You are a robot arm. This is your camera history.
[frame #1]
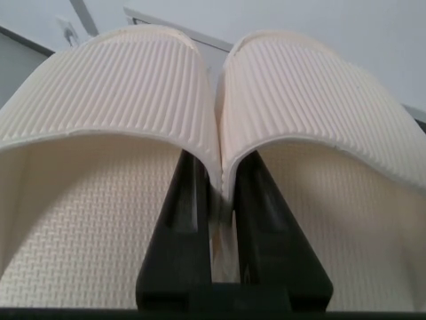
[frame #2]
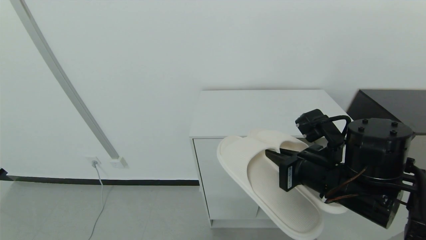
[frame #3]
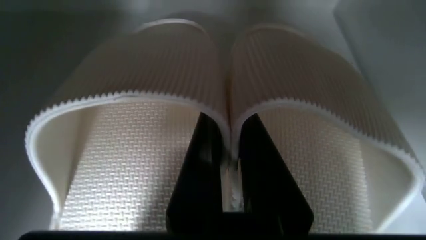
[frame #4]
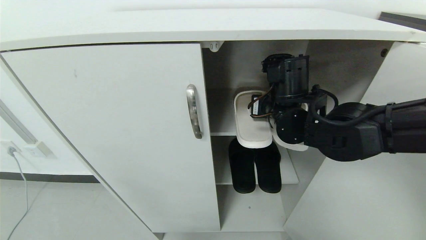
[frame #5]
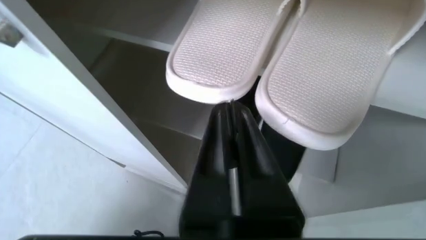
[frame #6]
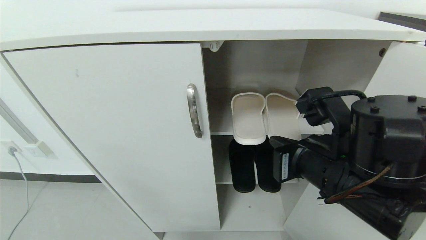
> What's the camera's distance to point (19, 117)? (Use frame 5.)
around 101.8 centimeters
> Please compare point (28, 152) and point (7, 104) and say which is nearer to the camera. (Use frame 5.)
point (28, 152)
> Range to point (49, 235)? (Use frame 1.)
around 17.5 centimeters
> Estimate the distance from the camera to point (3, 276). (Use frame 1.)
around 16.1 centimeters
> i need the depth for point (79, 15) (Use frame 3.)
around 24.2 centimeters
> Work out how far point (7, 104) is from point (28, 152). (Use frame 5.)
around 33.8 centimeters
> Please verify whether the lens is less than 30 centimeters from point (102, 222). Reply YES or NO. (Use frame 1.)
YES
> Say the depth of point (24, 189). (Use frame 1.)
around 18.0 centimeters
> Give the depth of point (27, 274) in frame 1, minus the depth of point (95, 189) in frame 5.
-64.8 centimeters
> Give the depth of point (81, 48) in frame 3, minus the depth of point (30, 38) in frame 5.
3.9 centimeters
